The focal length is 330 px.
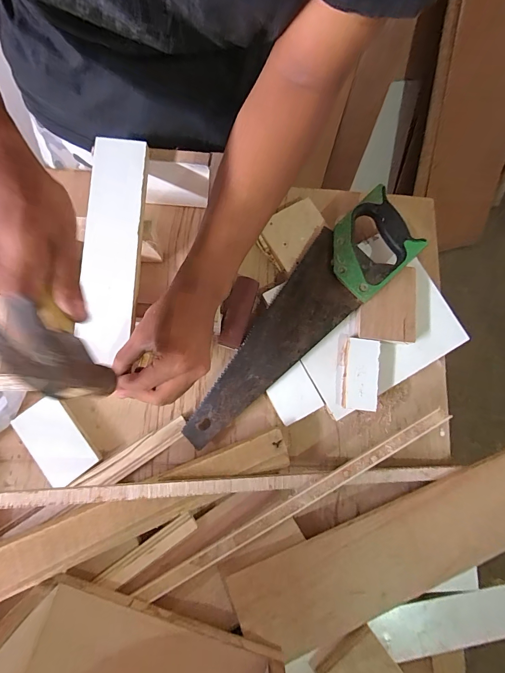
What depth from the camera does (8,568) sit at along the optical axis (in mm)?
369

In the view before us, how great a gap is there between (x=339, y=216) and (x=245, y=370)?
0.973 feet

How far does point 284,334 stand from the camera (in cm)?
46.4

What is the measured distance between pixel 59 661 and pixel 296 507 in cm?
31.3

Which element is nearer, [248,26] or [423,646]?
[248,26]

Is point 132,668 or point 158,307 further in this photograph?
point 132,668

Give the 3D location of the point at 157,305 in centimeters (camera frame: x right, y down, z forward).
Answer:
(-9.6, -3.1, 33.8)

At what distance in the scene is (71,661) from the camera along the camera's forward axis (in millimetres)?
372

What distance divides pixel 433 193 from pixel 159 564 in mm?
1367

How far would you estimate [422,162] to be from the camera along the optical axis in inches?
44.51

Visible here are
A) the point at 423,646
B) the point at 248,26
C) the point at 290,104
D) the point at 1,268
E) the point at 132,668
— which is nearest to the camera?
the point at 1,268

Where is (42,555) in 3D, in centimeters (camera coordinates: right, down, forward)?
(-23.8, 24.9, 37.7)

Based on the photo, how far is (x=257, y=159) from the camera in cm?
33.3

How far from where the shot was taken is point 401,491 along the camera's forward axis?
476 millimetres

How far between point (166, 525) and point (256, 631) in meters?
0.164

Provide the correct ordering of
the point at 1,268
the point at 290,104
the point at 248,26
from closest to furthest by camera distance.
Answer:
the point at 1,268, the point at 248,26, the point at 290,104

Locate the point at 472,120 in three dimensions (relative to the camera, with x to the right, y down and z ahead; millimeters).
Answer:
(727, -715, 1102)

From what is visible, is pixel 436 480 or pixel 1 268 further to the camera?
pixel 436 480

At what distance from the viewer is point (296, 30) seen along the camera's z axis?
28.7cm

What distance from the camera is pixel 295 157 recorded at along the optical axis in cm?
34.0

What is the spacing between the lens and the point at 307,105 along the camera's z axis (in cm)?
31.6

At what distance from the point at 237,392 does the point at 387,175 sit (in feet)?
3.675

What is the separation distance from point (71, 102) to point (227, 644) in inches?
26.52
